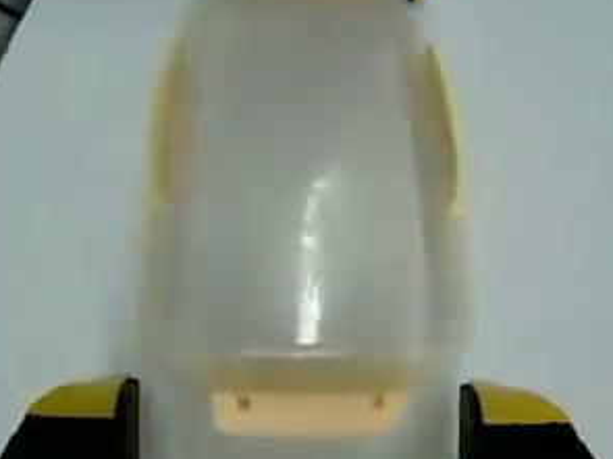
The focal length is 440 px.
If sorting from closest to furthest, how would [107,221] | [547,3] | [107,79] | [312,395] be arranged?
1. [312,395]
2. [107,221]
3. [107,79]
4. [547,3]

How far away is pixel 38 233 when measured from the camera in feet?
0.487

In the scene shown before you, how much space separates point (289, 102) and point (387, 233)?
0.216 feet

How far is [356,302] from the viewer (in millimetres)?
149

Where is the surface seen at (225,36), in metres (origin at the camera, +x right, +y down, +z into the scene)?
(-0.036, -0.087, 0.184)

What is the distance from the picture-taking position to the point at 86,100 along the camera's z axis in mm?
169

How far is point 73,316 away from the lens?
0.459 ft

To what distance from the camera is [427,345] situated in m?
0.145

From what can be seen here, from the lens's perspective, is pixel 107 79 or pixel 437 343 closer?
pixel 437 343

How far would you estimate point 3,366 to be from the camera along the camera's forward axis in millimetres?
130

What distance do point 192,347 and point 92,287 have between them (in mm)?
43

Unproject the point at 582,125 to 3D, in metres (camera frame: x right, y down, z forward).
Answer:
(0.138, -0.049, 0.184)

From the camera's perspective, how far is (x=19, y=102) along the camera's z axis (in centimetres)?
16.8

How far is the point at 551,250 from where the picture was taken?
161 millimetres

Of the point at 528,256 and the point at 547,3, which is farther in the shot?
the point at 547,3

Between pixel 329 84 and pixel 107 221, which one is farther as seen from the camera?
pixel 329 84

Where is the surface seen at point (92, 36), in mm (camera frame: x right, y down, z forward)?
(-104, -93, 182)

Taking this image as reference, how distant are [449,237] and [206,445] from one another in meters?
0.113

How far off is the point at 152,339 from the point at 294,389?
5.0cm

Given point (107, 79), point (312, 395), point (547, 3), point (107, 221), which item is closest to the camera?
point (312, 395)

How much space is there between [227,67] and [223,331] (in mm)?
109

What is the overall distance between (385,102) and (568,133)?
9.3 centimetres

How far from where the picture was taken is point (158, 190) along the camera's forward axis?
15.7 cm
